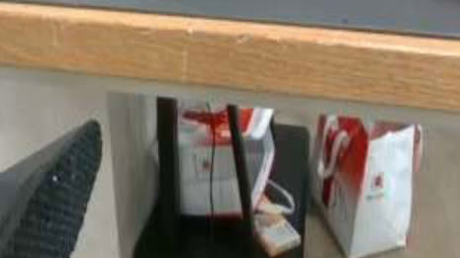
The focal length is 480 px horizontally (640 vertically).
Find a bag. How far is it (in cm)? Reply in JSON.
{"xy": [363, 162], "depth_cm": 128.0}
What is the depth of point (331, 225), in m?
1.447
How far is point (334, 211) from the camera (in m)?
1.432
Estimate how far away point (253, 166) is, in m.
1.361
